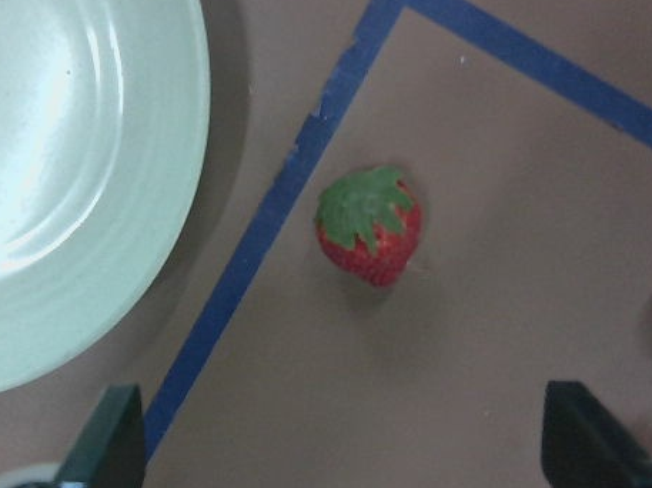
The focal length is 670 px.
> How far into the scene is the strawberry at (368, 216), counting from the camera?
A: 95 millimeters
B: 25 millimeters
C: 186 millimeters
D: 49 millimeters
C
> 19 millimeters: is the strawberry at (368, 216) wider than that?
A: No
B: Yes
B
> Checking: how far is the plate from my camera right now?
A: 395 millimeters
B: 202 millimeters
B
